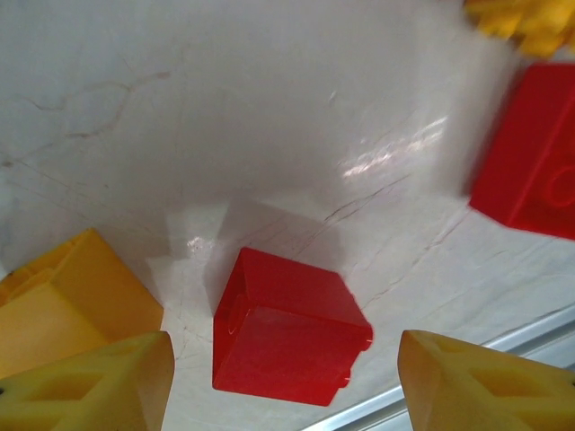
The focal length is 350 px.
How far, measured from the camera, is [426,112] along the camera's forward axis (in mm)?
112

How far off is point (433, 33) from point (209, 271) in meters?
0.102

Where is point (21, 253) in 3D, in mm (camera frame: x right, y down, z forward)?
(-80, 11, 107)

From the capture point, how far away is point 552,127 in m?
0.098

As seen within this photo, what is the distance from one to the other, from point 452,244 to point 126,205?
0.381 feet

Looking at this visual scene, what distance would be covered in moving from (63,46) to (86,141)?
2.4cm

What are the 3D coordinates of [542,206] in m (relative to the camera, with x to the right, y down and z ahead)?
(0.079, -0.003, 0.106)

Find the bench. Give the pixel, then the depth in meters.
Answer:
(269,107), 0.103 meters

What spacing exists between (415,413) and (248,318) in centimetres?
4.6

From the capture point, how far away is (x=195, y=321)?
12.8 centimetres

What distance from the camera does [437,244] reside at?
13.2cm

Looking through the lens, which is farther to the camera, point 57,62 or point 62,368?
point 57,62

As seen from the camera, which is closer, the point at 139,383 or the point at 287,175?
the point at 139,383

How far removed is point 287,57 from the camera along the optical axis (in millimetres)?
99

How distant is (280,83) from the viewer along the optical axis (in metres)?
0.101

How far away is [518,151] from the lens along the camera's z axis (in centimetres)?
10.7

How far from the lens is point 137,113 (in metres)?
0.098

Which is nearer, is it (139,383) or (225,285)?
(139,383)
